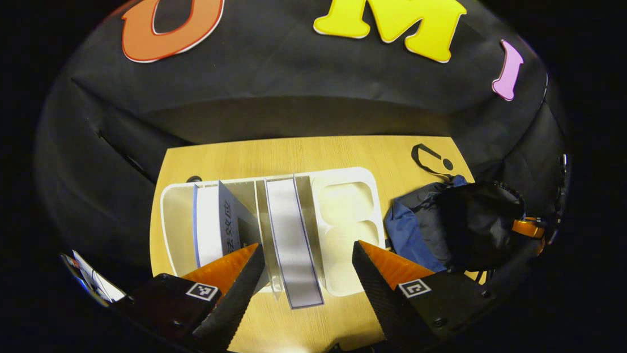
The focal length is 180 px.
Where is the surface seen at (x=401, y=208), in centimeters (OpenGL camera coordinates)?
(20.5, -8.6, -37.8)

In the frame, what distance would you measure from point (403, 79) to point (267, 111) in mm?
327

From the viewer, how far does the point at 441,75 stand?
27.4cm

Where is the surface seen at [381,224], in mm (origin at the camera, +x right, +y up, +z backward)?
(98, -79, -238)

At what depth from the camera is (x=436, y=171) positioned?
0.479 metres

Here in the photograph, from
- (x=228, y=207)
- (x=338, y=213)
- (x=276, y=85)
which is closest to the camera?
(x=228, y=207)

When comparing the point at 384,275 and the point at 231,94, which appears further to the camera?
the point at 231,94

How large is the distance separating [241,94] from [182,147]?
34.6 cm

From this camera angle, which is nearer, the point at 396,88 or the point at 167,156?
the point at 396,88

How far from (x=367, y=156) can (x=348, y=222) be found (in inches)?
12.48

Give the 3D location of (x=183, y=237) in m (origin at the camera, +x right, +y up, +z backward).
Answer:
(-0.258, -0.143, -0.271)

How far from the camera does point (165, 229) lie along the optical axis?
21.6cm

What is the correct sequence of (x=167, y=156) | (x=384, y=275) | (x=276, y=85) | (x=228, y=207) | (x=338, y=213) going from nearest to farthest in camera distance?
(x=384, y=275)
(x=228, y=207)
(x=338, y=213)
(x=276, y=85)
(x=167, y=156)

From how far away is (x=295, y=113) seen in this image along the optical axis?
403 millimetres

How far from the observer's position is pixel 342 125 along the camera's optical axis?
1.540 feet

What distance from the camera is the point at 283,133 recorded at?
48.4 centimetres

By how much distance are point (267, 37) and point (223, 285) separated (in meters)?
0.356

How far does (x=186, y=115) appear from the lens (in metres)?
0.339

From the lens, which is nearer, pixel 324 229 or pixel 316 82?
pixel 324 229

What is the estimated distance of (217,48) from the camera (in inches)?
7.82

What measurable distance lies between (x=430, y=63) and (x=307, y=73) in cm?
27.0

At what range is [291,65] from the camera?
26.9 centimetres

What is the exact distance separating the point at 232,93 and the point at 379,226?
390 mm
